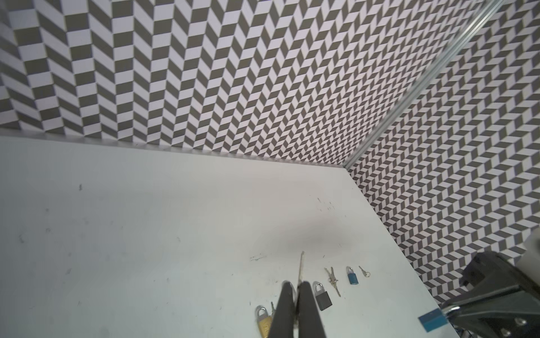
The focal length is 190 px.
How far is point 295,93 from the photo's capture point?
0.53 metres

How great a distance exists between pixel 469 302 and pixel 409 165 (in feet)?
2.21

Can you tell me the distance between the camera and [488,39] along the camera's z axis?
594mm

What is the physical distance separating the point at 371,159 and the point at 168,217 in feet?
2.71

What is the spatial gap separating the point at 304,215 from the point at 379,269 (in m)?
0.29

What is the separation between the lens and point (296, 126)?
0.63 metres

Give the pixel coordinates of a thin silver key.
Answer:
(301, 263)

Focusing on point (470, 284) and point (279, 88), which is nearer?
point (470, 284)

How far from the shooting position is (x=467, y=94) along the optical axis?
0.64 metres

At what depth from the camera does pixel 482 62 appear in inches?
23.82

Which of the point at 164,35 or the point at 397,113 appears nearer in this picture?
the point at 164,35

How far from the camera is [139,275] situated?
0.29 m

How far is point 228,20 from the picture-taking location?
35.3 centimetres

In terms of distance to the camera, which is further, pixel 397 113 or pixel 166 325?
pixel 397 113

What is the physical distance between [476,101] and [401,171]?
308 millimetres

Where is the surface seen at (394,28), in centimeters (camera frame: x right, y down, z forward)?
(27.5, -39.6, 50.7)

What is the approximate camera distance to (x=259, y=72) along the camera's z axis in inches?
17.64

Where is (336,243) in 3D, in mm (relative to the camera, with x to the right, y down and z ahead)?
(134, 160, 565)
